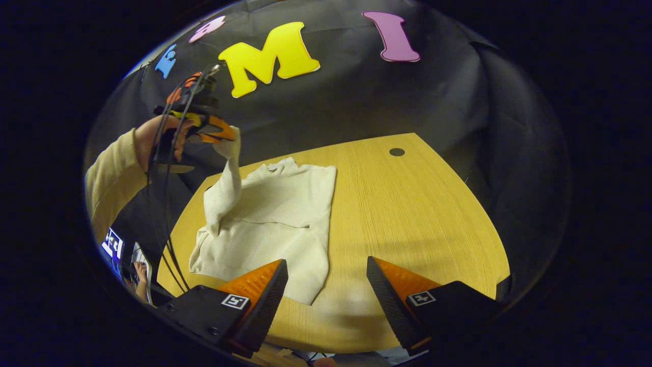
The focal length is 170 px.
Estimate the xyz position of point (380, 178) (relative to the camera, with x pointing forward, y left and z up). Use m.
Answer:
(0.436, -0.149, 0.028)

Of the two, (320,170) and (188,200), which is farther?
(188,200)

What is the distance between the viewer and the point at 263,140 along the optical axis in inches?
25.10

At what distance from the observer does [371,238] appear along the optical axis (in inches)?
12.16

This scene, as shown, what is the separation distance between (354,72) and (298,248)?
613 mm

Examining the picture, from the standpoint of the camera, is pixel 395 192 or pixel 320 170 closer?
pixel 395 192

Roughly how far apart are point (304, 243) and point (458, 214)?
0.355 metres

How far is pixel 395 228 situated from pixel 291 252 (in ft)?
0.741

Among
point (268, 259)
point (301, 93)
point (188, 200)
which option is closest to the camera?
point (268, 259)

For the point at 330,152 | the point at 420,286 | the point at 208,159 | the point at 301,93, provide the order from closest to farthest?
1. the point at 420,286
2. the point at 301,93
3. the point at 330,152
4. the point at 208,159

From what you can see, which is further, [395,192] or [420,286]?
[395,192]

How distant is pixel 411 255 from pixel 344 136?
0.527 meters

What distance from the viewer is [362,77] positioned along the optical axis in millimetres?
426

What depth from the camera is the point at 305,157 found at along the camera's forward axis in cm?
63.0

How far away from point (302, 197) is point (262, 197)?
144 mm

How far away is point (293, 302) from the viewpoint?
0.764 ft

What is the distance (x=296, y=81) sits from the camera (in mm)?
451

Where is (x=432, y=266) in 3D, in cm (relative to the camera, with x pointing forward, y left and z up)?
(22.0, -19.4, -16.5)

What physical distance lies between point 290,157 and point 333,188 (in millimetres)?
285

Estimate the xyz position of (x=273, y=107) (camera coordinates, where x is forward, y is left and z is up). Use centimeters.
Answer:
(52.6, 20.0, 34.4)

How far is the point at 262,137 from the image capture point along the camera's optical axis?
62.7cm

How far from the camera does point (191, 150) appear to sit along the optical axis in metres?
0.662

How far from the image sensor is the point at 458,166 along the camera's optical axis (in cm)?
64.1
